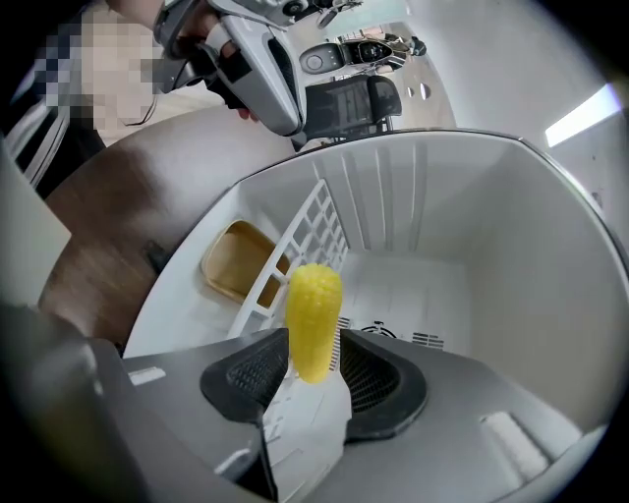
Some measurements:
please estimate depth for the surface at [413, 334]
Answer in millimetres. roughly 178 millimetres
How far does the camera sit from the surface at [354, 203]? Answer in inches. roughly 8.1 inches
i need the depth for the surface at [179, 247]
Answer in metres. roughly 0.184 metres
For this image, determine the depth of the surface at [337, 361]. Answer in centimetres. roughly 19.8 centimetres
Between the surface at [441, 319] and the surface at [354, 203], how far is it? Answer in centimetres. roughly 21.8 centimetres
